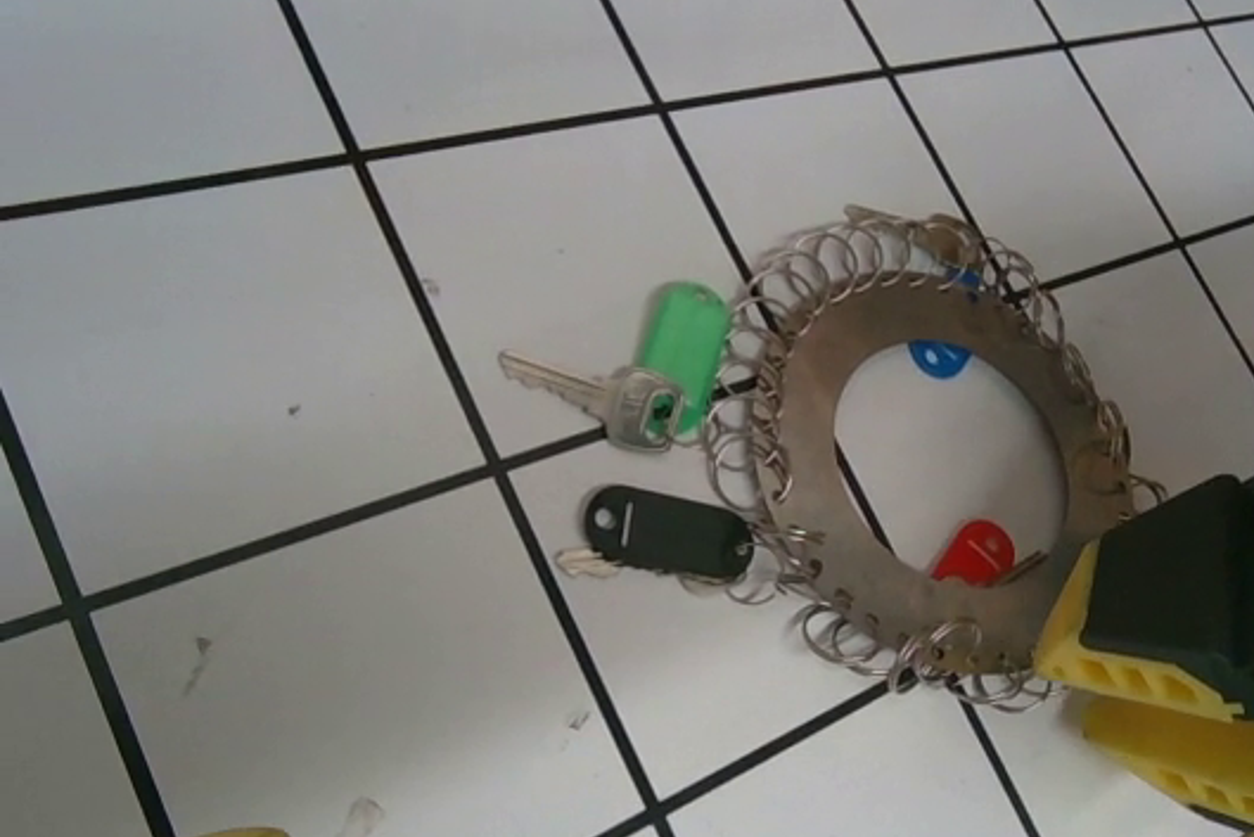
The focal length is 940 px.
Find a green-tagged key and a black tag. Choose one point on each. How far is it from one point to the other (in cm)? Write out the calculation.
Green-tagged key: pixel (688, 333), depth ≈ 27.9 cm
Black tag: pixel (634, 527), depth ≈ 25.5 cm
Offset in the image plane ≈ 5.9 cm
Depth offset = 27.9 − 25.5 = 2.4 cm
Distance = √(offset in the image plane² + depth offset²) = √(5.9² + 2.4²) = 6.4 cm
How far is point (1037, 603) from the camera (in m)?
0.297
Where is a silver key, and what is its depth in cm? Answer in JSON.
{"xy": [634, 399], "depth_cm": 26.9}
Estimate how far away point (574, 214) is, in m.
0.284
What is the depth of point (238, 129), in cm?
25.3
